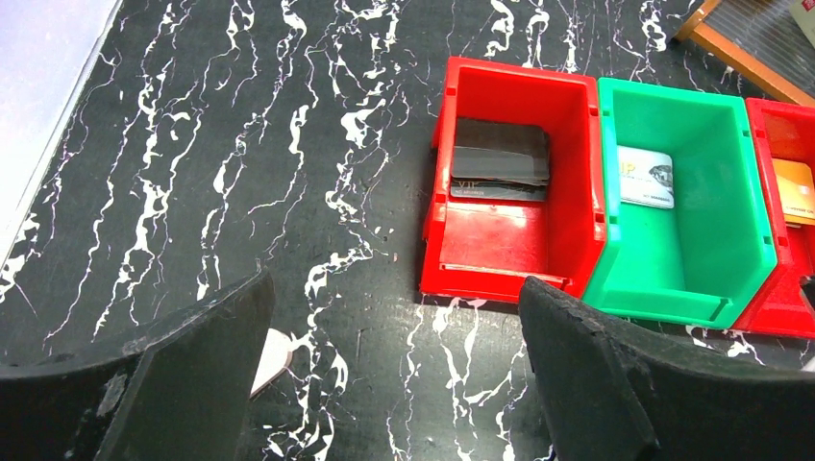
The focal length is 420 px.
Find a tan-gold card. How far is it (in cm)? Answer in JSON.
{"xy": [793, 187], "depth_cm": 37.1}
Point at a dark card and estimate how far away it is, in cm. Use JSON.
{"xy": [500, 163], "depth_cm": 36.6}
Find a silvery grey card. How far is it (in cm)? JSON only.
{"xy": [646, 177], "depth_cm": 38.2}
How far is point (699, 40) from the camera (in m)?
0.424
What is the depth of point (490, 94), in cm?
35.1
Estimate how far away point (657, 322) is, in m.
0.345
